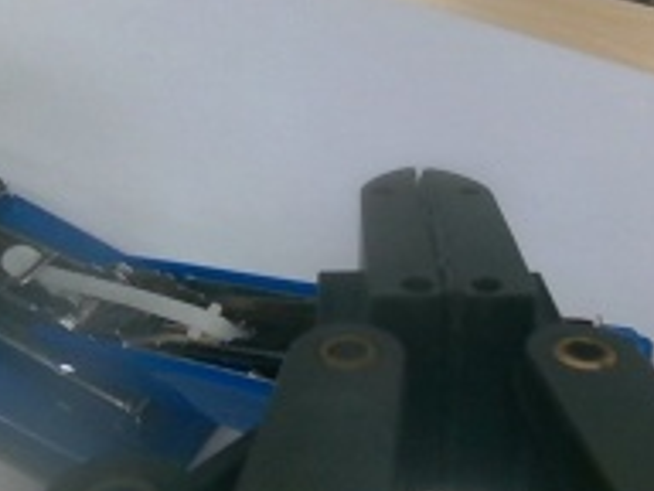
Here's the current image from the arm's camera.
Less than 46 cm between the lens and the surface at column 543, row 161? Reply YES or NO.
YES

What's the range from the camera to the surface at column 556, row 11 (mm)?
349 mm

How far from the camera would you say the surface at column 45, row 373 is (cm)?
15.8 cm

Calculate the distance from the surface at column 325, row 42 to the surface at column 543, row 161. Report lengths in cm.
10.1 cm

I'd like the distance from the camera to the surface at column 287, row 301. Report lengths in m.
0.140 m

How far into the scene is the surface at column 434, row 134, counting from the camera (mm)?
242 mm

